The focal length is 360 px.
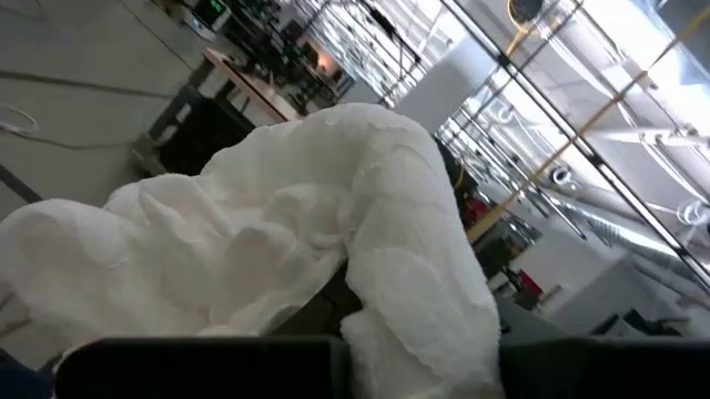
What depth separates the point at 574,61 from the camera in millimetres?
3239

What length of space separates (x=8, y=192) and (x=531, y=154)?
4620 millimetres

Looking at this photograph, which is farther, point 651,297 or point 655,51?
point 651,297

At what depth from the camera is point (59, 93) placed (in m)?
2.167

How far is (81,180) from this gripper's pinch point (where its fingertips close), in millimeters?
2199

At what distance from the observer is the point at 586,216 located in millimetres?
4528

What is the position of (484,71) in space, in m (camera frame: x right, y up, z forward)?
(1.358, 1.385, 3.785)

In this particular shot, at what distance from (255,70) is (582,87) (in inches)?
121.93

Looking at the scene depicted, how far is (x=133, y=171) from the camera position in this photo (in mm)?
2175

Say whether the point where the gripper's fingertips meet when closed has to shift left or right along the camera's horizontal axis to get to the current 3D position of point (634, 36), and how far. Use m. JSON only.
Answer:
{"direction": "right", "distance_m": 1.860}

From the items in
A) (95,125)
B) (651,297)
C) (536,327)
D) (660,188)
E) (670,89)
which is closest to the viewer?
(536,327)

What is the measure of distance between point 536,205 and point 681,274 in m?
1.722

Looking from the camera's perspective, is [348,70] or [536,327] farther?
[348,70]

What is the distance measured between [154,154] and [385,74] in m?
2.762

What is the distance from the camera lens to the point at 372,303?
0.241ft

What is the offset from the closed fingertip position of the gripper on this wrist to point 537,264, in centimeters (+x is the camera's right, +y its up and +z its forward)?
(239.2, -80.3, 462.1)

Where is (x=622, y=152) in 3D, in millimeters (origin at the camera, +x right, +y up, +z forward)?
(2676, 500, 3566)

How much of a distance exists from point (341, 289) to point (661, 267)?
559.5 centimetres

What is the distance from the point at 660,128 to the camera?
2.926 metres

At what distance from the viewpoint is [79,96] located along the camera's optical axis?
230.6 cm

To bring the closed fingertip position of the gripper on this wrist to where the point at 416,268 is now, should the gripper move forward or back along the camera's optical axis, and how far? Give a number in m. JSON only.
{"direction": "back", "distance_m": 0.034}

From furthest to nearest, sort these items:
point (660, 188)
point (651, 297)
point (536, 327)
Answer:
point (651, 297)
point (660, 188)
point (536, 327)

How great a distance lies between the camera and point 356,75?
13.860 feet

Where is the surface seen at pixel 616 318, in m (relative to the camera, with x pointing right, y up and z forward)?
(3.265, -1.460, 4.459)

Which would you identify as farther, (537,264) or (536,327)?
(537,264)

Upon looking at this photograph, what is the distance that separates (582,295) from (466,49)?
3.399m

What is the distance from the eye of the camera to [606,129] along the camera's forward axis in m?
3.549
